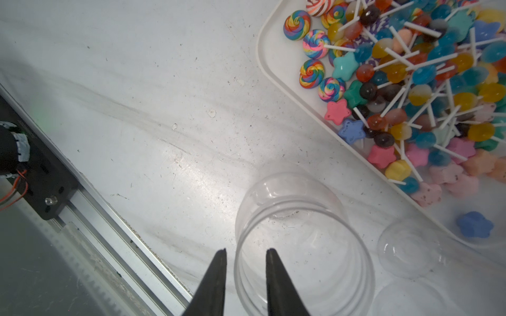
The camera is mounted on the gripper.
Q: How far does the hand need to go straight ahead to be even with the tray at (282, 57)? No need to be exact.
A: roughly 15 centimeters
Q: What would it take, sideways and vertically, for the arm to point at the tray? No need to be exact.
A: 4 centimeters to the right; 9 centimeters up
